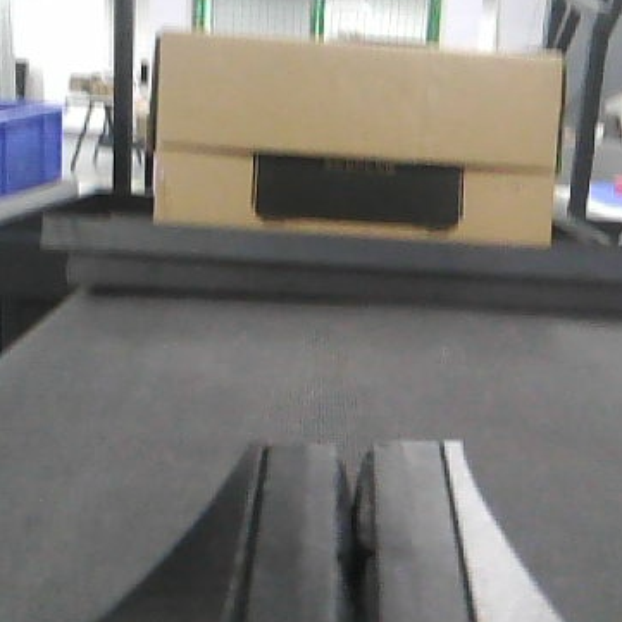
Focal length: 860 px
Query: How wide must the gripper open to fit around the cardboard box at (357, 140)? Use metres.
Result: The span of the cardboard box at (357, 140) from edge to edge is 0.214 metres.
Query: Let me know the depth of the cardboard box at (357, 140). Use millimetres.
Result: Measured from the camera, the cardboard box at (357, 140) is 945 millimetres away.
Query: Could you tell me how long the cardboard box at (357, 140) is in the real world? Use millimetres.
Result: The object referred to as the cardboard box at (357, 140) is roughly 459 millimetres long.
